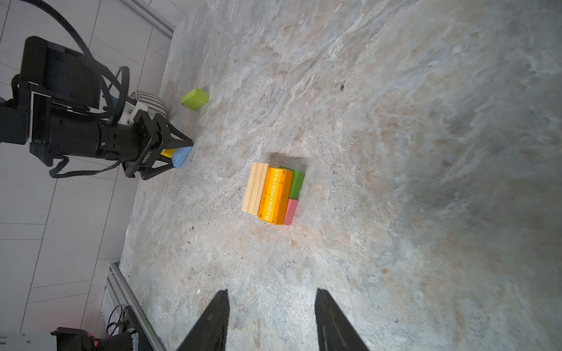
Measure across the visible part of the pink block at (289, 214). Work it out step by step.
Real span ≈ 3.0 cm
Opposite edges: (288, 225), (293, 199)
Apparent span = √((293 − 288)² + (225 − 199)²) = 26 px
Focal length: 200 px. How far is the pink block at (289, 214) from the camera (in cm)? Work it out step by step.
Distance from the camera = focal length × real span / apparent span = 200 × 3.0 / 26 = 23.1 cm
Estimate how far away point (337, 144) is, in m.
0.214
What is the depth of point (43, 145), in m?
0.251
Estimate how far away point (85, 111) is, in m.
0.281
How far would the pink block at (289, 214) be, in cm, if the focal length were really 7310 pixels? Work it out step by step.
Distance from the camera = focal length × real span / apparent span = 7310 × 3.0 / 26 = 843.5 cm
